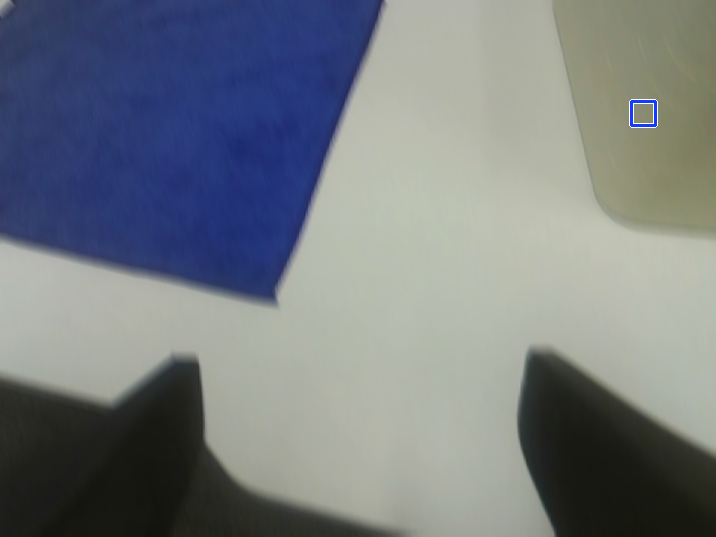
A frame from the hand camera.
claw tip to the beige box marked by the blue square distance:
31.8 centimeters
